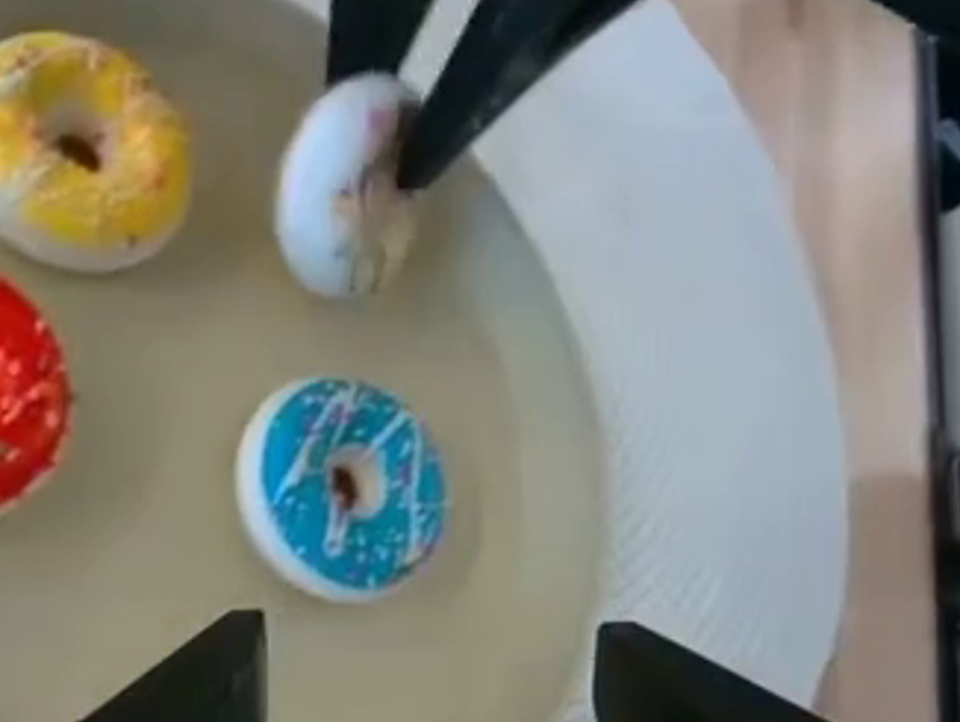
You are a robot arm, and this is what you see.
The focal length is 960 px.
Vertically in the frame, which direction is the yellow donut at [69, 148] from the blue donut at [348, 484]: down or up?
Up

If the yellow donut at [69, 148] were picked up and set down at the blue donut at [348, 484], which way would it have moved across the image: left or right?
Right

